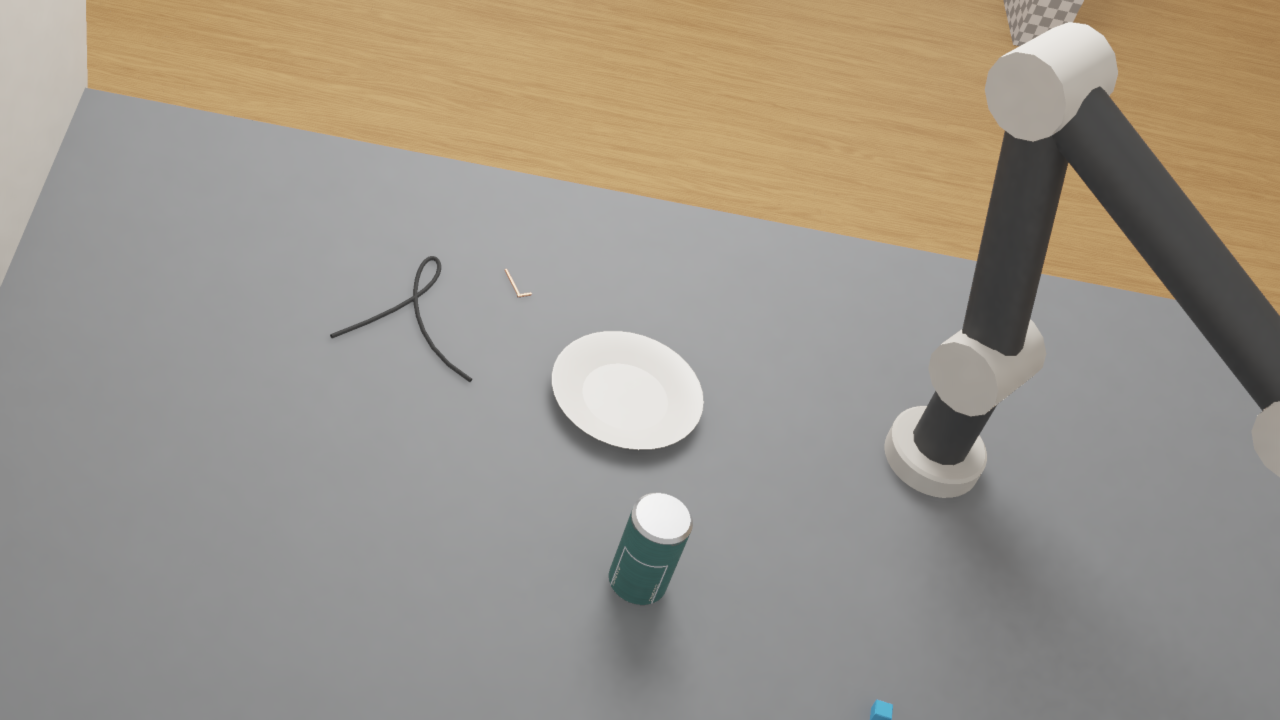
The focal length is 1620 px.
* **point column 584, row 414 → the plate @ column 627, row 390 length:** 8 cm.
* **the can @ column 650, row 548 or the plate @ column 627, row 390 in front:** The can.
* **farther item, point column 911, row 327 vs point column 963, row 413:** Point column 911, row 327.
* **distance camera to point column 509, row 297:** 203 cm.
* **estimated depth of point column 1005, row 151:** 170 cm.
* **point column 1268, row 688 z-depth:** 189 cm.
